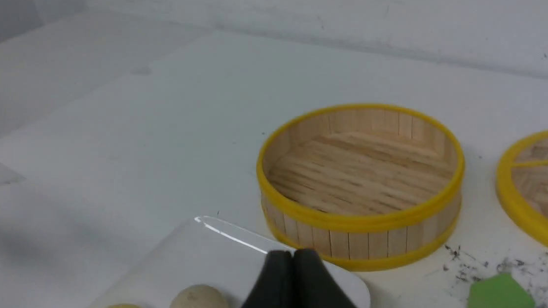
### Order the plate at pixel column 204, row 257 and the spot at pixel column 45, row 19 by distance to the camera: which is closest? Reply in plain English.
The closer one is the plate at pixel column 204, row 257.

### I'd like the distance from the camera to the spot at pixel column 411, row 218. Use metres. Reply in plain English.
It's roughly 0.408 m from the lens.

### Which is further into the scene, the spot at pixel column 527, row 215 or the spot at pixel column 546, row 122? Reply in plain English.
I think the spot at pixel column 546, row 122.

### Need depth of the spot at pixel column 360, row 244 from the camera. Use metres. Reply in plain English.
Maybe 0.420 m.

